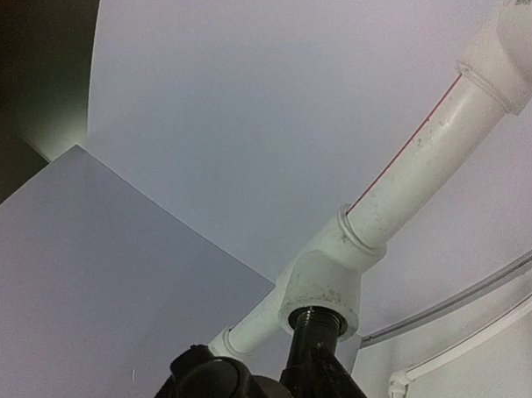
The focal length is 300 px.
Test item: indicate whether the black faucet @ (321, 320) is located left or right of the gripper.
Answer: My answer: right.
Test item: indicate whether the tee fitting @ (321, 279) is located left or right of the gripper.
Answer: My answer: right.
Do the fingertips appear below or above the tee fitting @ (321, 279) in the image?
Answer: The fingertips appear below the tee fitting @ (321, 279) in the image.
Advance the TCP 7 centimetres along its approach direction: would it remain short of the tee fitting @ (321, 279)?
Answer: No.
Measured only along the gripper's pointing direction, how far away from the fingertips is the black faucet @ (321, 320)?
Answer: Roughly 2.7 centimetres ahead of the tips.
